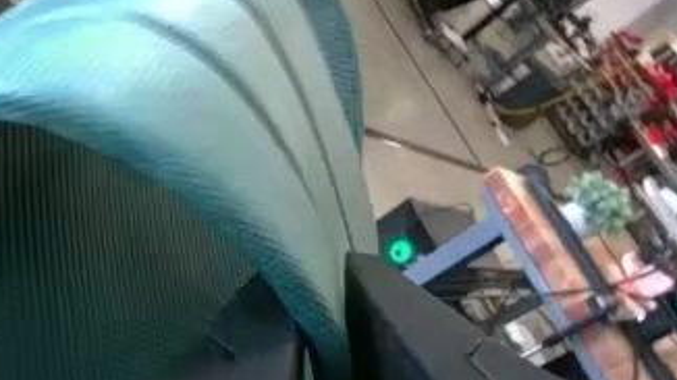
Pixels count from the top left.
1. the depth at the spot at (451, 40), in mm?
Around 5705 mm.
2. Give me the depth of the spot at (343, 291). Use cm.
Depth: 9.3 cm.
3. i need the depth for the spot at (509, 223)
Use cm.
149.0 cm.
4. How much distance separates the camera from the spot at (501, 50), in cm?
Roughly 549.0 cm from the viewpoint.
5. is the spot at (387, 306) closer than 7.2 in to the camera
Yes
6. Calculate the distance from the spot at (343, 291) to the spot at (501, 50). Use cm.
That's roughly 566.2 cm.
